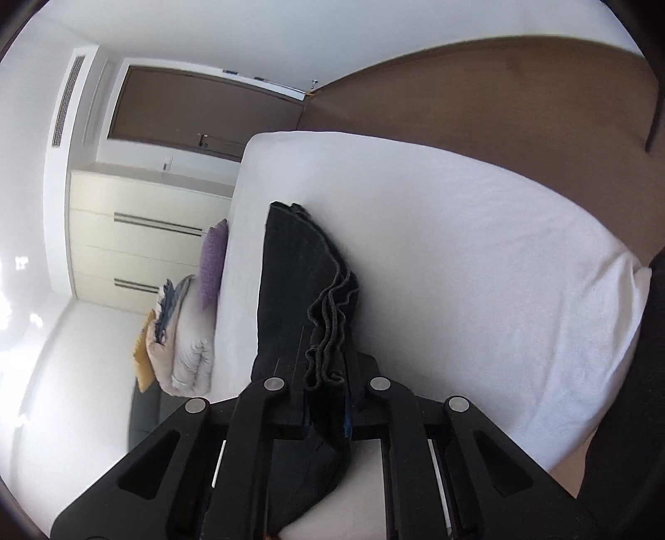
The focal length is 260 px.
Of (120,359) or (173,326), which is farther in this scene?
(120,359)

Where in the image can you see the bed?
[457, 249]

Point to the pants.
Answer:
[290, 270]

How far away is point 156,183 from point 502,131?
2.880 meters

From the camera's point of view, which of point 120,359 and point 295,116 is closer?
point 120,359

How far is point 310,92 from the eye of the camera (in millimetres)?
2557

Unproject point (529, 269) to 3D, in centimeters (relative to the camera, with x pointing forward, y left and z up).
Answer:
(8.7, -9.0, 0.0)

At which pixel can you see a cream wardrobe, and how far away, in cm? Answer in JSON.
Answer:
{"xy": [137, 232], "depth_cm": 227.2}

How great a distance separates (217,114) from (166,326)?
101.93 inches

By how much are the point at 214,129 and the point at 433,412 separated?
3417 millimetres

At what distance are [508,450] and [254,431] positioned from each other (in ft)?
0.223

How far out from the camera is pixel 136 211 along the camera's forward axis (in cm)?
216.2

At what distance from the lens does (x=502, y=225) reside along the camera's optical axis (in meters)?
0.103

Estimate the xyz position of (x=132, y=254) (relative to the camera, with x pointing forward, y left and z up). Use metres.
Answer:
(2.356, 2.314, 0.190)

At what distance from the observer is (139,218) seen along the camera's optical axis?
2.209 metres

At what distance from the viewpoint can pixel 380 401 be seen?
0.069m

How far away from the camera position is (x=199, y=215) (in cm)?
249.1

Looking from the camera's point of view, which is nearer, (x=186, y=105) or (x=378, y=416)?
(x=378, y=416)

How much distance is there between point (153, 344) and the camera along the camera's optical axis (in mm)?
1227

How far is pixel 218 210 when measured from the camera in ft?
8.381
